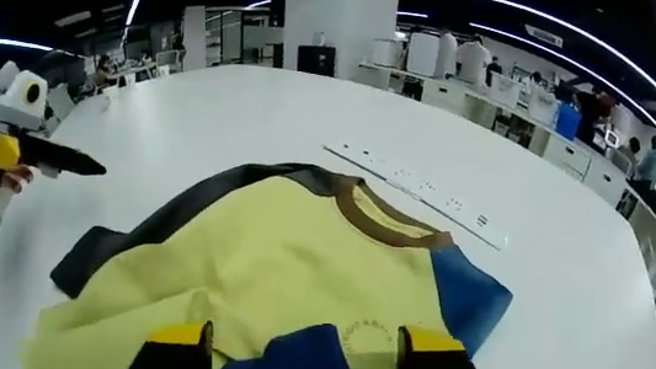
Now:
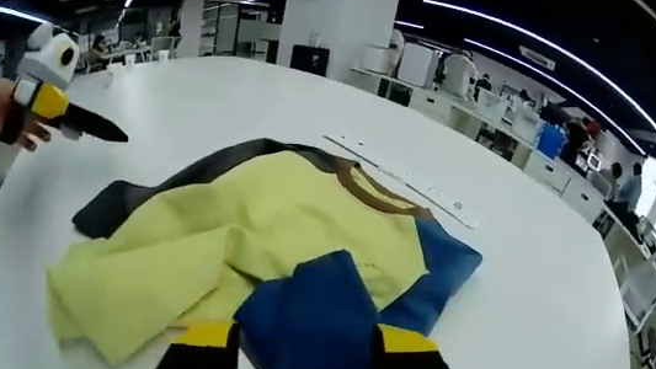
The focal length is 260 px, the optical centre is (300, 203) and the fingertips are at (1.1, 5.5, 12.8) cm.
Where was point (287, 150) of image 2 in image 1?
[276, 175]
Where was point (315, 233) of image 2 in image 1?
[303, 284]
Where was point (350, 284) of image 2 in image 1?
out of view
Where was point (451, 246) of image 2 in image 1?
[474, 285]
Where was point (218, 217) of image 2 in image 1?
[182, 278]
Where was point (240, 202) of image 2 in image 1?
[208, 257]
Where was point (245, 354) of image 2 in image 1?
out of view
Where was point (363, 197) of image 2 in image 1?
[367, 227]
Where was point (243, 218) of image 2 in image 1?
[211, 277]
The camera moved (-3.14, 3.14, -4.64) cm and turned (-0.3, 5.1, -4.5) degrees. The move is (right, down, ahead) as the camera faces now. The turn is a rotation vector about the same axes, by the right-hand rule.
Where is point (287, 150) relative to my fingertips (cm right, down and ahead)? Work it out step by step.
Same point in image 1: (276, 175)
Lens distortion: small
With the camera's turn undone = (276, 175) rotated by (0.3, -5.1, 4.5) degrees = (255, 171)
Parallax in x = 255 - 287 = -32 px
Pixels from centre = 255 - 300 = -45 px
Depth = (focal length * move right - pixels from centre * move ahead) / parallax = (260 * (-3.14) - (-45) * (-4.64)) / (-32) = (-816.4 - 208.8) / (-32) = -1025.2 / (-32) = 32.0 cm
Right of the camera = (x - centre x) * depth / focal length = (287 - 300) * 32.0 / 260 = -1.6 cm
Down from the camera = (y - centre y) * depth / focal length = (150 - 203) * 32.0 / 260 = -6.5 cm
From the fingertips = (right, down, depth) - fingertips = (-1.6, -6.5, 32.0) - (1.1, 5.5, 12.8) = (-2.7, -12.0, 19.2) cm
Between the fingers? no
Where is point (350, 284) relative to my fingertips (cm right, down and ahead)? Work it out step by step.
Same point in image 1: out of view, so can't triangulate
Estimated depth: about 15.2 cm
Right of the camera: about 3.0 cm
Down from the camera: about 5.0 cm
From the fingertips = (right, down, depth) - fingertips = (3.0, 5.0, 15.2) - (1.1, 5.5, 12.8) = (1.9, -0.5, 2.4) cm
Between the fingers? no
